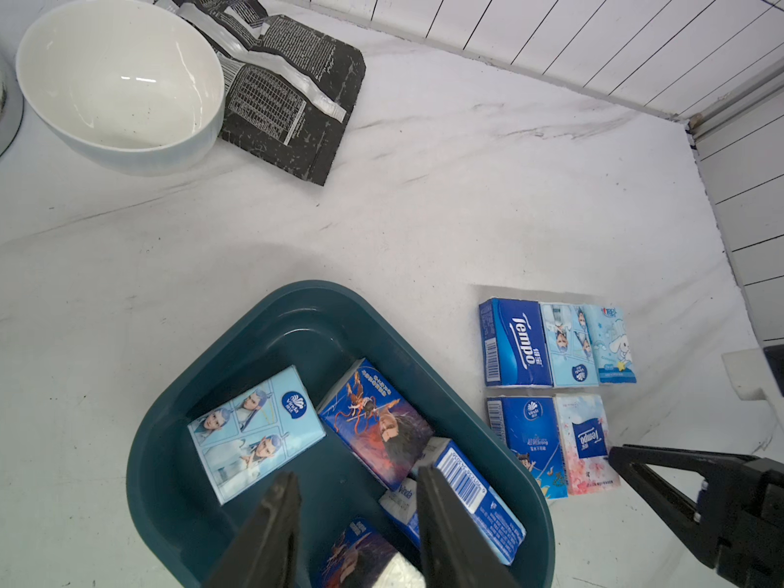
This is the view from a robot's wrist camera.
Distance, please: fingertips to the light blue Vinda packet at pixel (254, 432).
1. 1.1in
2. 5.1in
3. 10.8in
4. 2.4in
2
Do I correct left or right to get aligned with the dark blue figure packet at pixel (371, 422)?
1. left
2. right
2
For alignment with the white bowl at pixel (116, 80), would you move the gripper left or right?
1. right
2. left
2
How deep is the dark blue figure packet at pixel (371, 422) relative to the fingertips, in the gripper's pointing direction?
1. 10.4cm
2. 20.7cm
1
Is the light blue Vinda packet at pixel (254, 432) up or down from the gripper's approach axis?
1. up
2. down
2
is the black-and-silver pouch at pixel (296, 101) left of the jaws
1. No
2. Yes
2
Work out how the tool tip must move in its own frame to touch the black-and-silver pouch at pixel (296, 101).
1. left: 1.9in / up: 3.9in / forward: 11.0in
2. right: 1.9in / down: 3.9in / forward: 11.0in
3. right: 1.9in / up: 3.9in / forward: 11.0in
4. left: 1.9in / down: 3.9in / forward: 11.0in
1
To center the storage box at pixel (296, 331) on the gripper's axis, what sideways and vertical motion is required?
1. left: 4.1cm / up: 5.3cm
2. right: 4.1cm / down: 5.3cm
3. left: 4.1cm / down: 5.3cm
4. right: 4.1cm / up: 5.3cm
3
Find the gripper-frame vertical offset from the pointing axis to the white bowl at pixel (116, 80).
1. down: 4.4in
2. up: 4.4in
2
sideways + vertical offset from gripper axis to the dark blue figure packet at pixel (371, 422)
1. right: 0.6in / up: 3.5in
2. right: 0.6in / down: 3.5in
2
